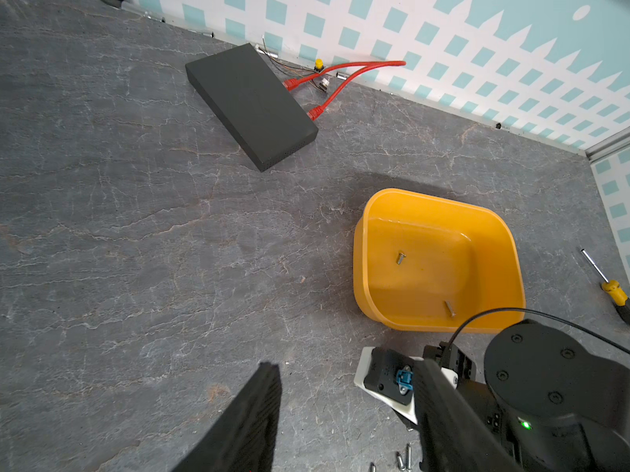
Pick the nearer of point 358,402 and point 594,330. -> Point 358,402
